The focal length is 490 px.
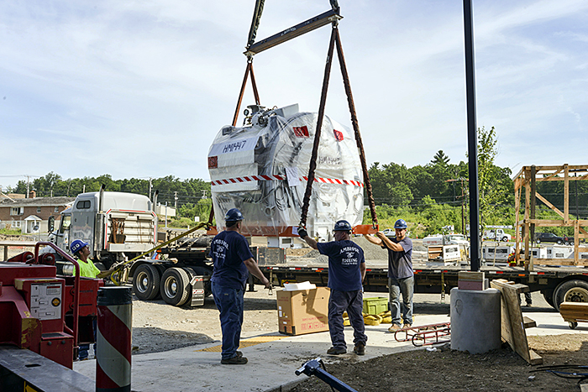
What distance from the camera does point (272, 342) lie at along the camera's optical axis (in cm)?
731

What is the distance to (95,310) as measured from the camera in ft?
17.3

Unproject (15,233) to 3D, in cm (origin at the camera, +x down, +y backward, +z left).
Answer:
(453, -5869, 3336)

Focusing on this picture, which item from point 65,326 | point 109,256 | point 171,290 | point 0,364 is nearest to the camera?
point 0,364

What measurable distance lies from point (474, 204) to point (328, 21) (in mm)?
4362

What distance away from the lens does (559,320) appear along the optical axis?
30.8ft

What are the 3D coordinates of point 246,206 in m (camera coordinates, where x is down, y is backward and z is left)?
(0.21, -9.53, 0.92)

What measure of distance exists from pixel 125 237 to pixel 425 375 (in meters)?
11.8

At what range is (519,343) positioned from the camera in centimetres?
579

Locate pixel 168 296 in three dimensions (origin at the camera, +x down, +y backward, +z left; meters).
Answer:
(2.56, -12.44, 3.19)

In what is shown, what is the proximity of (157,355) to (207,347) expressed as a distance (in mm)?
1100

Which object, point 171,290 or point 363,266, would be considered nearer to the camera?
point 363,266

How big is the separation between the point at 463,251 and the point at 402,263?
16988 millimetres

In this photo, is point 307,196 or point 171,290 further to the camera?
point 171,290

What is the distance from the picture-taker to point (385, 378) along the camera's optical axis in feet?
17.2

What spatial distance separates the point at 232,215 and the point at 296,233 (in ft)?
10.4

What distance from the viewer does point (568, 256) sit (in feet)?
77.8

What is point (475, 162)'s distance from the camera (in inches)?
257

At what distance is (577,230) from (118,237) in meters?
12.4

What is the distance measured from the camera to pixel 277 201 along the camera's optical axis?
29.8 feet

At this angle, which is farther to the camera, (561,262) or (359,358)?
(561,262)

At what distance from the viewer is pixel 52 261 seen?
17.0 ft

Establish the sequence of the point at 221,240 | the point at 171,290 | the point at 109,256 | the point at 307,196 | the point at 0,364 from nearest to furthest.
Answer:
1. the point at 0,364
2. the point at 221,240
3. the point at 307,196
4. the point at 171,290
5. the point at 109,256
